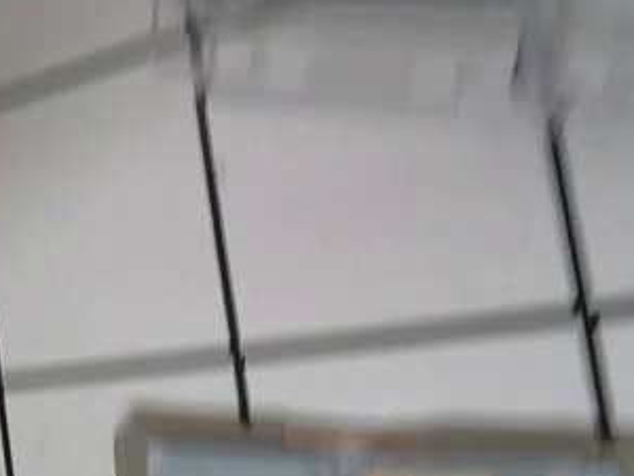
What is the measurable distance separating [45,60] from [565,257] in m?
0.182

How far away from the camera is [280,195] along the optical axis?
0.800 ft

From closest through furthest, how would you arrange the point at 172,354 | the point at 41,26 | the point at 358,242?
the point at 358,242, the point at 172,354, the point at 41,26

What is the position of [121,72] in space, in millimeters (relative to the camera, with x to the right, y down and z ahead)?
(-64, -54, 268)

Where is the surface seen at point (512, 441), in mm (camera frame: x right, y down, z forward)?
(49, 51, 216)

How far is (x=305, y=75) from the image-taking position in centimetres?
23.9

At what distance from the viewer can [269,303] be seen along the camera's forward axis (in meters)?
0.245

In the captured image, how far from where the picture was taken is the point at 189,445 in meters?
0.256

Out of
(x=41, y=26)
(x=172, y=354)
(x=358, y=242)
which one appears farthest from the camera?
(x=41, y=26)

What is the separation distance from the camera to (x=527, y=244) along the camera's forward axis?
215 millimetres

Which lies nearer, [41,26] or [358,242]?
[358,242]

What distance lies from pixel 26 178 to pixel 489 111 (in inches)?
6.31

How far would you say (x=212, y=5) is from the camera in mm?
253

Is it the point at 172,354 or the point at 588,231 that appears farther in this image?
the point at 172,354

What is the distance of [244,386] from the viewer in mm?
249

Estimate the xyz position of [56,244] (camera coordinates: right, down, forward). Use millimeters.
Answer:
(-89, 2, 279)

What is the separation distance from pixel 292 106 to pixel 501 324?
8.4 cm

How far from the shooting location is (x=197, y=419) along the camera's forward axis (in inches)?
10.06

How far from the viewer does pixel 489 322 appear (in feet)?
0.719

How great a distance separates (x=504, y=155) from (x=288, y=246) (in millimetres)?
66

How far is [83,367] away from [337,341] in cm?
9.2

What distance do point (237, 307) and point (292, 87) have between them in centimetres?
6.7

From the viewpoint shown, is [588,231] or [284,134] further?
[284,134]
